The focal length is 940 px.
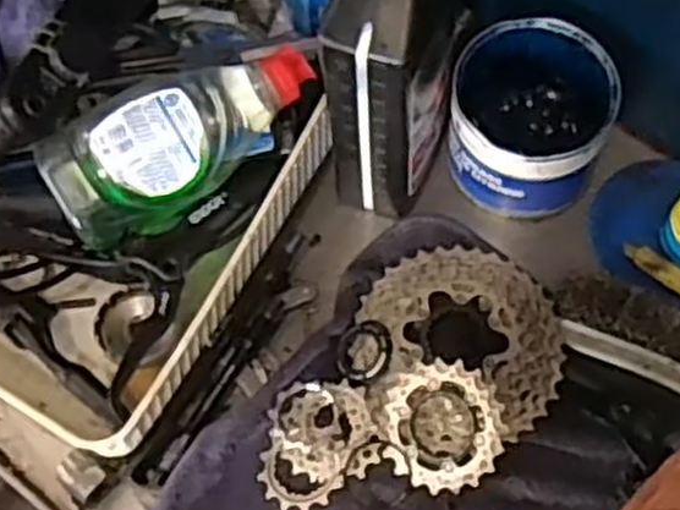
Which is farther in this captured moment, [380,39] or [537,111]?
[537,111]

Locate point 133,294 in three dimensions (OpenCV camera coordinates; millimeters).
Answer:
(-124, 23, 582)

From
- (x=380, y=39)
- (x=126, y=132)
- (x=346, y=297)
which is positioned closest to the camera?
(x=380, y=39)

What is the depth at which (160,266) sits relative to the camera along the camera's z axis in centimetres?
53.6

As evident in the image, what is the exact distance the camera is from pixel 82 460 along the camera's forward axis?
0.55 metres

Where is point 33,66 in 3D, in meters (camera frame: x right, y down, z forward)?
(-0.175, -0.108, 0.544)

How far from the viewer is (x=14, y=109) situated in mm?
532

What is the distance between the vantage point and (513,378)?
0.56 meters

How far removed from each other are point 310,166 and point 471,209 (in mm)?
112

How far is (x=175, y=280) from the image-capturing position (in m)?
0.53

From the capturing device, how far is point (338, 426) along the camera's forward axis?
0.56 m

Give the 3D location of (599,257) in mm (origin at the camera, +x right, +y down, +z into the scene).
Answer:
(172, 2, 613)

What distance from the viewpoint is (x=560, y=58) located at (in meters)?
0.62

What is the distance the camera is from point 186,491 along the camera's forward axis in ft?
1.78

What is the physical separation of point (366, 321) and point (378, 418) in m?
0.06

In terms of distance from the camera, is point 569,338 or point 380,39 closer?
point 380,39

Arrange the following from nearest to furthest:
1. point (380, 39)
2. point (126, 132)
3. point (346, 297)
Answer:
point (380, 39)
point (126, 132)
point (346, 297)

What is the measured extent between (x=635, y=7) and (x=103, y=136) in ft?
1.09

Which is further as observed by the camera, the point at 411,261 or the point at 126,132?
the point at 411,261

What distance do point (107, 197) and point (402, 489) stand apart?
0.24 m

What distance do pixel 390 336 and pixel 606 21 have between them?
9.74 inches

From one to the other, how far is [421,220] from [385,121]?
0.12 metres

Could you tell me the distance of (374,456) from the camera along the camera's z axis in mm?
556
